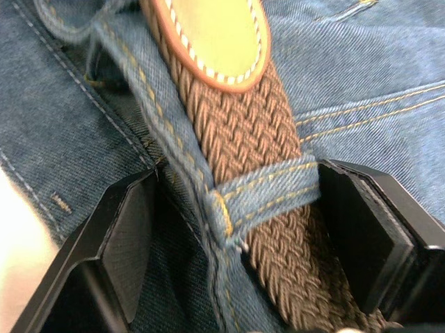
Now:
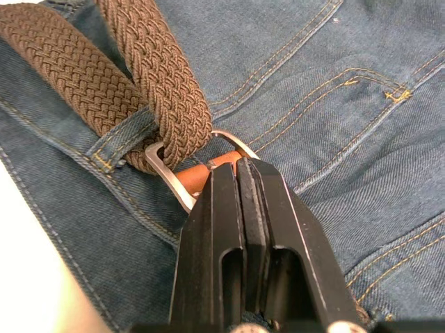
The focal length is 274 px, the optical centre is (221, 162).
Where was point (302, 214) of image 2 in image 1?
on the gripper
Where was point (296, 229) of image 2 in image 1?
on the gripper
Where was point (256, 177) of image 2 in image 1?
on the gripper
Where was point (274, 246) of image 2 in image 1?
on the gripper
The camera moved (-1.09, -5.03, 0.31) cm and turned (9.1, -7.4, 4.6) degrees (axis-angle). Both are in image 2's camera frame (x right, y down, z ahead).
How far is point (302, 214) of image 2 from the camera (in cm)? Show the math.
Same point in image 1: it moves with the camera, so can't triangulate
Estimated depth ≈ 6.6 cm
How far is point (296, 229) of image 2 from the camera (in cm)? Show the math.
Same point in image 1: it moves with the camera, so can't triangulate
Estimated depth ≈ 6.2 cm
